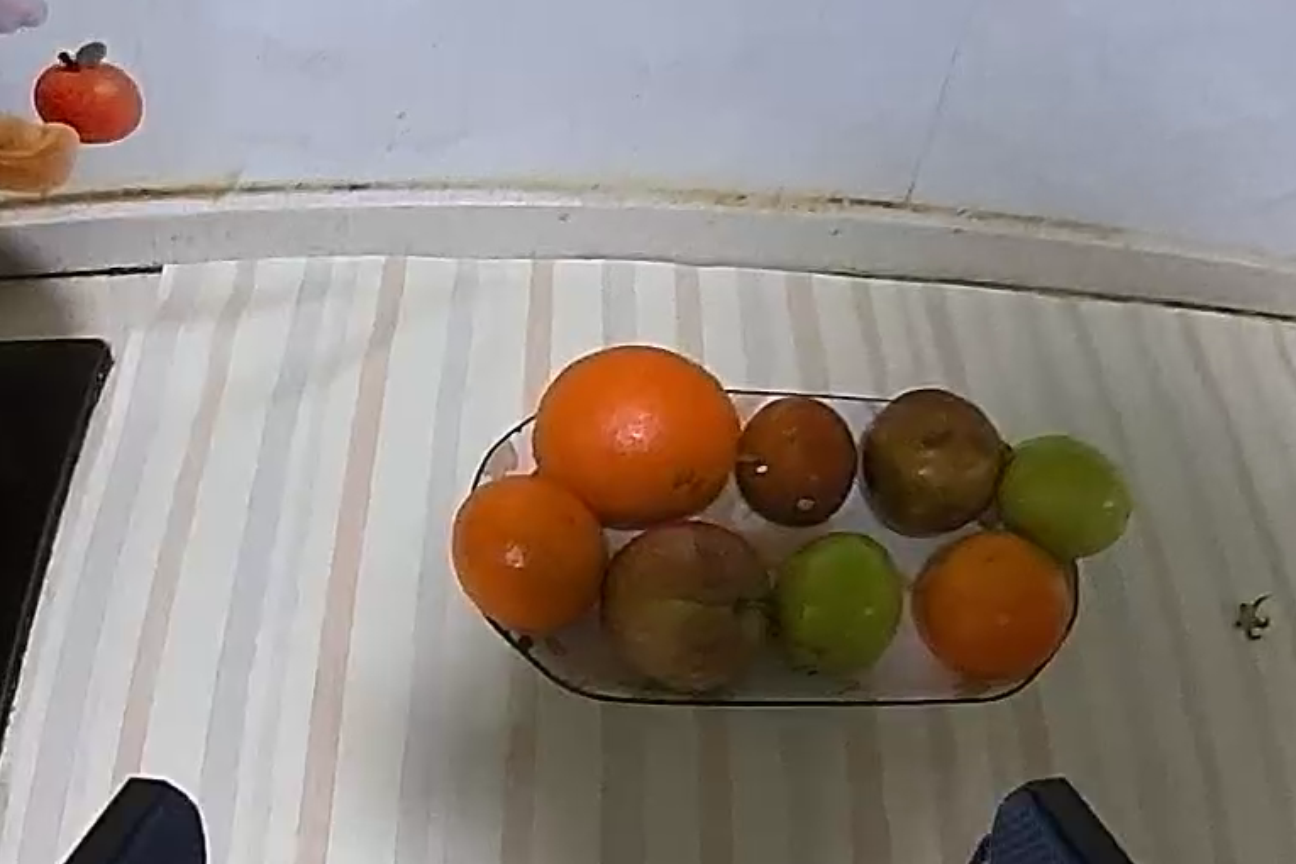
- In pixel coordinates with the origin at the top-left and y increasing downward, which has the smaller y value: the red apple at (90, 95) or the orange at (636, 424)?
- The red apple.
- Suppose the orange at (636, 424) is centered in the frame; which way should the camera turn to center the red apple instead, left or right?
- Left.
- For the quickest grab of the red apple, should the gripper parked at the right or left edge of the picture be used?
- Left.
